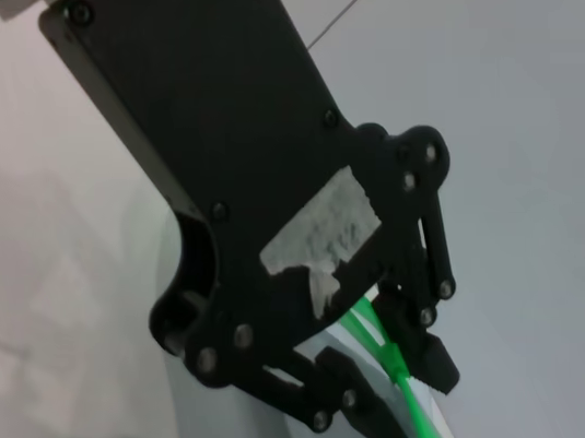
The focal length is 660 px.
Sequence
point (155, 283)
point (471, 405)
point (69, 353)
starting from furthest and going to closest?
1. point (471, 405)
2. point (155, 283)
3. point (69, 353)

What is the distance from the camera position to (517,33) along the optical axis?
1.547 feet

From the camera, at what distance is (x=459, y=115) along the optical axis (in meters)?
0.496

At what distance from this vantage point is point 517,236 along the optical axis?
45.6 cm

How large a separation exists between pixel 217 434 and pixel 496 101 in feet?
1.011

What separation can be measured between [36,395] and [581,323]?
0.325 metres

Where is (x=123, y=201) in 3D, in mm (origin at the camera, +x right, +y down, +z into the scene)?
(-92, -10, 366)

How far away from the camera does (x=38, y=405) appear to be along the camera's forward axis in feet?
0.857

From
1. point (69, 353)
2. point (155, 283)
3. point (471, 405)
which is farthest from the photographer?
point (471, 405)

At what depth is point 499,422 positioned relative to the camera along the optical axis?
0.448 metres

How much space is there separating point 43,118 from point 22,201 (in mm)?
64

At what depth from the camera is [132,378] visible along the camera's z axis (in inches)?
11.80

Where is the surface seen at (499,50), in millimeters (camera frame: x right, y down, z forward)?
(150, -122, 480)

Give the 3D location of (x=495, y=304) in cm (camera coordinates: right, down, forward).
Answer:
(14.2, 6.0, 46.1)

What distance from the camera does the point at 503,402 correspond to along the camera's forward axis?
44.8cm

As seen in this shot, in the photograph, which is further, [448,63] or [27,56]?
[448,63]

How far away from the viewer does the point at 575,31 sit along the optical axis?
17.47 inches

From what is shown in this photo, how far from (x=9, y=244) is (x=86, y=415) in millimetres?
84

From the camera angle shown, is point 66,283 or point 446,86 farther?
point 446,86

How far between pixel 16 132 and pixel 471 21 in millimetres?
333

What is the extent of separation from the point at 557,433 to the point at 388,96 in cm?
28.1

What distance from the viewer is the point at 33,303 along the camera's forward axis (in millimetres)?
287

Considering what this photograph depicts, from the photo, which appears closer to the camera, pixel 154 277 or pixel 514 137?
pixel 154 277
